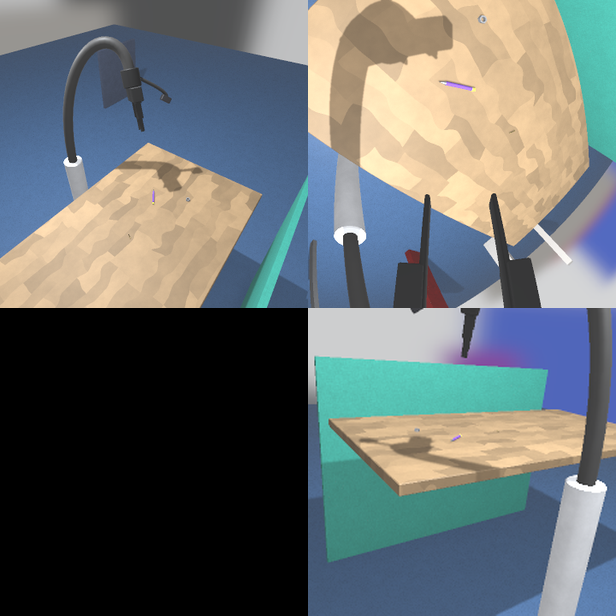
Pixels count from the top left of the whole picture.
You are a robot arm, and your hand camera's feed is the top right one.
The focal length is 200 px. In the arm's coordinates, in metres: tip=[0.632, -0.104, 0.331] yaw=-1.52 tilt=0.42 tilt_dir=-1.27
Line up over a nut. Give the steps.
Nut: pixel (480, 19)
Going straight down, the gripper lands at: (394, 102)
Gap right in the image ≈ 0.177 m
Gap up in the image ≈ 0.161 m
Image right, in the arm's axes = (cos(yaw), sin(yaw)) = (cos(-1.52), sin(-1.52)) = (0.051, -0.999)
Image up, in the arm's axes = (-sin(yaw), cos(yaw)) = (0.999, 0.051)
Move = gap right × image right + gap up × image up = 0.177 × (0.051, -0.999) + 0.161 × (0.999, 0.051) = (0.170, -0.169) m
Target = tip + move = (0.632, -0.104) + (0.170, -0.169) = (0.802, -0.273) m
Length of the move = √(0.170² + (-0.169)²) = 0.240 m
Lined up before moving (within 0.02 m)? 0.240 ≥ 0.02, so no
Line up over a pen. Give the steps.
Pen: pixel (458, 86)
Going straight down, the gripper lands at: (394, 102)
Gap right in the image ≈ 0.129 m
Gap up in the image ≈ 0.019 m
Image right, in the arm's axes = (cos(yaw), sin(yaw)) = (cos(-1.52), sin(-1.52)) = (0.051, -0.999)
Image up, in the arm's axes = (-sin(yaw), cos(yaw)) = (0.999, 0.051)
Move = gap right × image right + gap up × image up = 0.129 × (0.051, -0.999) + 0.019 × (0.999, 0.051) = (0.026, -0.128) m
Target = tip + move = (0.632, -0.104) + (0.026, -0.128) = (0.658, -0.232) m
Length of the move = √(0.026² + (-0.128)²) = 0.131 m
Lined up before moving (within 0.02 m)? 0.131 ≥ 0.02, so no
